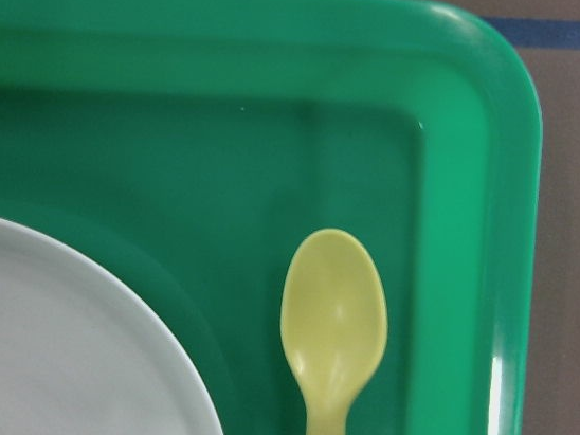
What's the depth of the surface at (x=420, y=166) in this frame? approx. 6.7 in
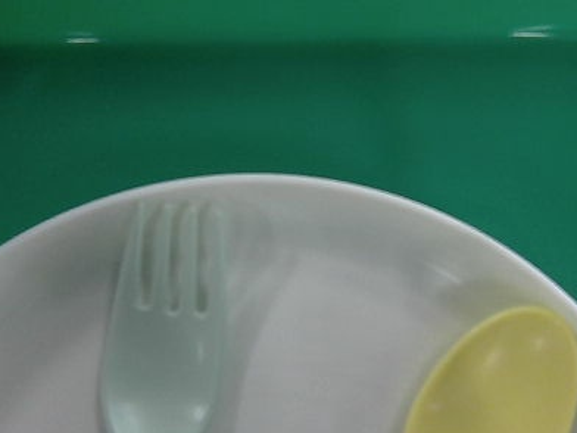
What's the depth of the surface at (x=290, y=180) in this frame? approx. 5.6 in
